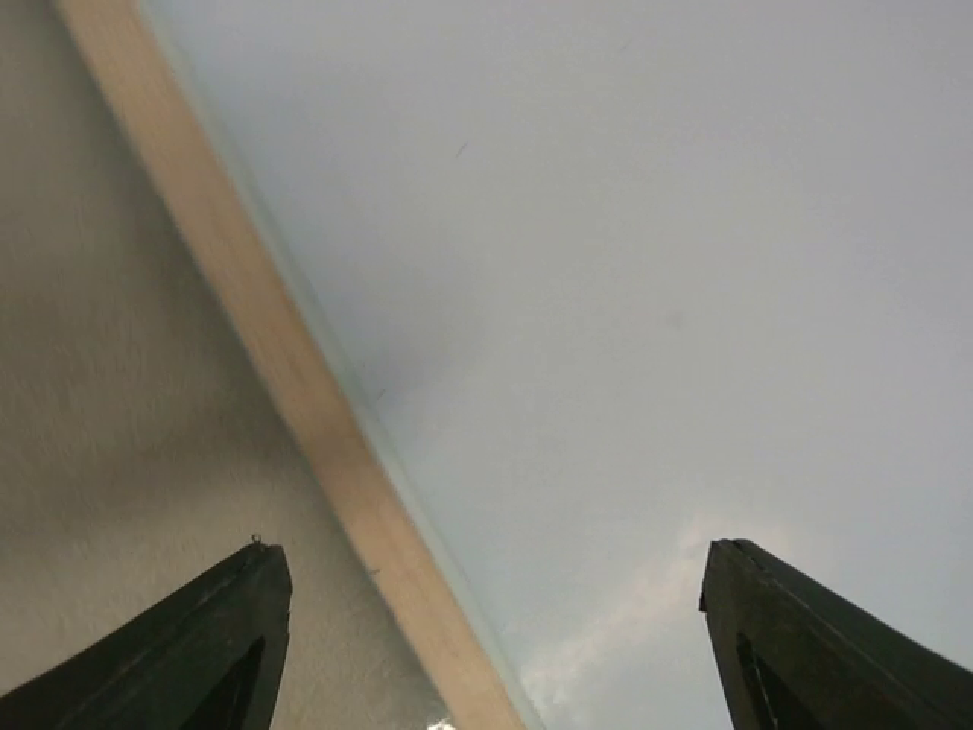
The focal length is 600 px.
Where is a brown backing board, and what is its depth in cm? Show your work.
Location: (113, 37)
Edges: (264, 379), (319, 350)
Apparent span = sqrt((319 - 264)^2 + (379 - 350)^2) = 62 px
Physical span: about 1.5 cm
Distance from the camera = focal length * physical span / apparent span = 600 * 1.5 / 62 = 14.5 cm
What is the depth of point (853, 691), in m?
0.061
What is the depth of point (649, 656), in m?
0.180
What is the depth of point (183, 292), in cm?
14.1
